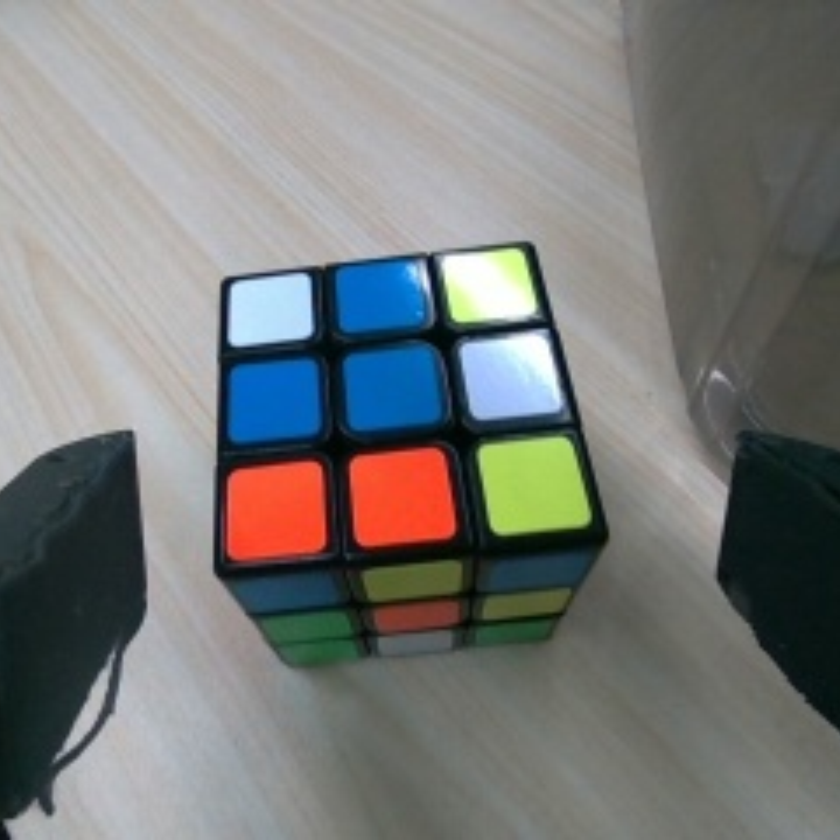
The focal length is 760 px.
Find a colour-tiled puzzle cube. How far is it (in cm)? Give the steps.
Location: (411, 523)
Endpoints: (218, 477), (580, 434)
Size in the image = sqrt((580 - 218)**2 + (477 - 434)**2) = 365 px
Actual size ~ 5.5 cm
Distance from the camera = focal length * actual size / size in the image = 760 * 5.5 / 365 = 11.5 cm
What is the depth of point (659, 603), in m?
0.16
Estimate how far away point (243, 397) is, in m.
0.12
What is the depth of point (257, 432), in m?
0.12
